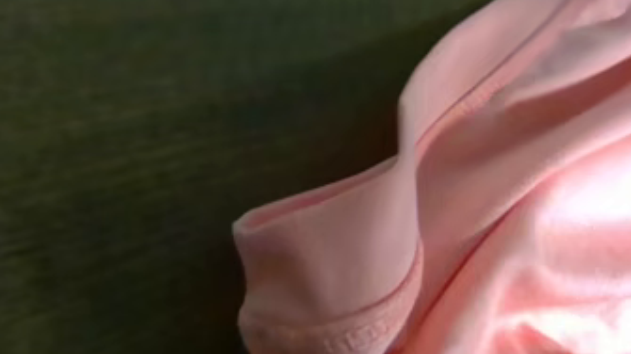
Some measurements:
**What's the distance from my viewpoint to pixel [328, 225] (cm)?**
11.8

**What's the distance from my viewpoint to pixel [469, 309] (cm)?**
12.9

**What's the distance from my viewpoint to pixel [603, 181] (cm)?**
15.8

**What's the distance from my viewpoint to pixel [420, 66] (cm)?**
14.3

